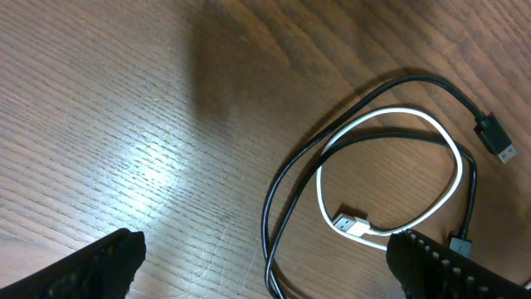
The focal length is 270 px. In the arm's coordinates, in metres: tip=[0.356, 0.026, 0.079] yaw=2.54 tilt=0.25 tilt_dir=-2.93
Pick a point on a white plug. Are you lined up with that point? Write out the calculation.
White plug: at (354, 225)
Where the gripper would land: (242, 164)
Error right in the image ~ 0.081 m
Error up in the image ~ -0.050 m
Image right, in the arm's axes = (cos(yaw), sin(yaw)) = (cos(2.54), sin(2.54)) = (-0.824, 0.566)
Image up, in the arm's axes = (-sin(yaw), cos(yaw)) = (-0.566, -0.824)
Move = error right * image right + error up * image up = 0.081 * (-0.824, 0.566) + (-0.050) * (-0.566, -0.824) = (-0.038, 0.087) m
New position = tip + move = (0.356, 0.026) + (-0.038, 0.087) = (0.318, 0.113) m
Distance to move = sqrt((-0.038)**2 + 0.087**2) = 0.095 m
Lined up (within 0.02 m)? 0.095 >= 0.02, so no
